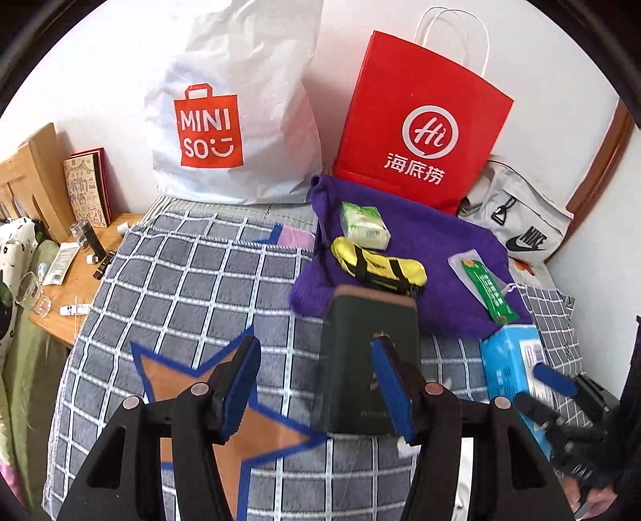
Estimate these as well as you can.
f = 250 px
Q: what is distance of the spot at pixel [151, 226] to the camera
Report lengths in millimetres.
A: 268 mm.
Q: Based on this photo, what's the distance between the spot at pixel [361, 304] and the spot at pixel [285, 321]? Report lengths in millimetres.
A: 81 mm.
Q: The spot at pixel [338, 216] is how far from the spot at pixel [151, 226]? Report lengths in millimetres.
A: 257 mm.
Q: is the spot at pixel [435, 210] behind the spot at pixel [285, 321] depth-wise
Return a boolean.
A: True
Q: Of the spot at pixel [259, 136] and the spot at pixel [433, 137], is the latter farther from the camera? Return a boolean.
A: True
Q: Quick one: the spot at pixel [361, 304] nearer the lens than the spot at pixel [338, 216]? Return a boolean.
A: True
